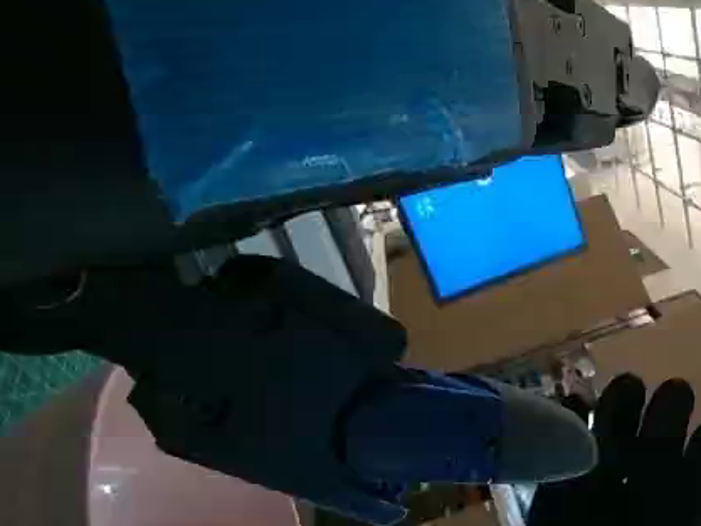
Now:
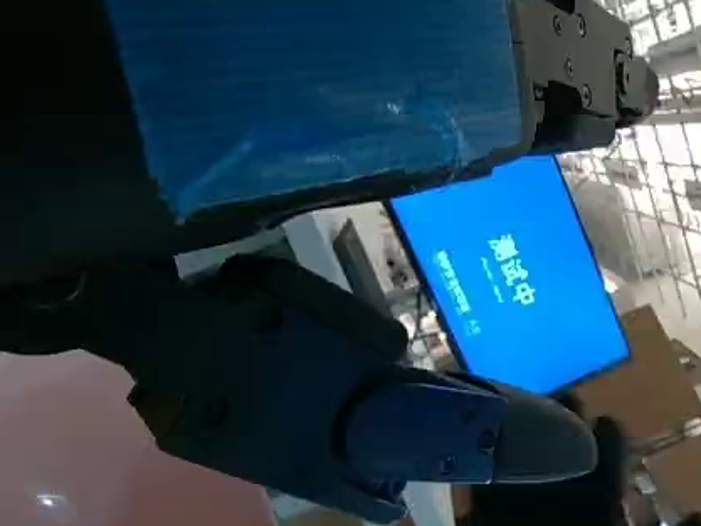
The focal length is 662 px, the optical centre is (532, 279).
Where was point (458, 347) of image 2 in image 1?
[410, 225]
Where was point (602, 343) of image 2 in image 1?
[558, 233]
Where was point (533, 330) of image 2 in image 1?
[491, 220]
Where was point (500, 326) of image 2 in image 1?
[454, 207]
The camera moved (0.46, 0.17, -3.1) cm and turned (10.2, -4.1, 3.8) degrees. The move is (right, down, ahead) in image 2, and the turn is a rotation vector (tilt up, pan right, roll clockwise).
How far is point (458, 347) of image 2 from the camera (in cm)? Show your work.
Match in image 1: (410, 225)
Lens distortion: small
Corrected for the turn = (410, 225) rotated by (-10.2, 4.1, -3.8) degrees = (459, 350)
Disparity in y = 350 - 347 = 3 px, too small to triangulate
Depth: about 134.3 cm
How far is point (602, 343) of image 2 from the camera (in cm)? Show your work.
Match in image 1: (558, 233)
Lens distortion: small
Corrected for the turn = (558, 233) rotated by (-10.2, 4.1, -3.8) degrees = (607, 348)
Disparity in x = 607 - 602 = 5 px, too small to triangulate
Depth: about 143.2 cm
